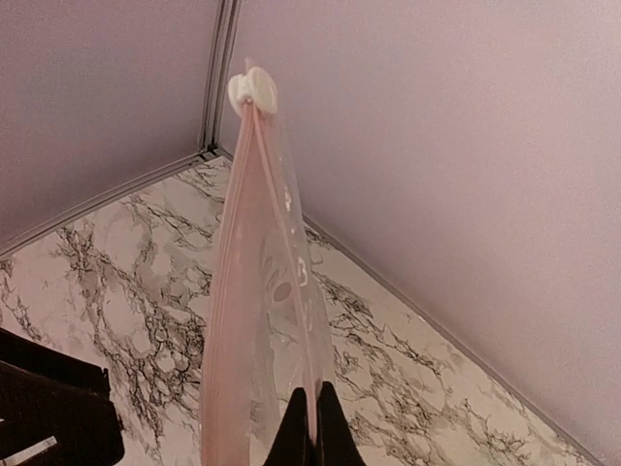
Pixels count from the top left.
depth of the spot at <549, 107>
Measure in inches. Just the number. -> 11.9
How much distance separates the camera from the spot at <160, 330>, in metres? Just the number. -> 0.397
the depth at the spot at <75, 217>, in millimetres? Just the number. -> 474
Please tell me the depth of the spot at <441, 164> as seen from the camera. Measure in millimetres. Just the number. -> 433
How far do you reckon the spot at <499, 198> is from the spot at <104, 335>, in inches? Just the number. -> 21.7
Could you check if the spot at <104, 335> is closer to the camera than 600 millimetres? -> Yes.
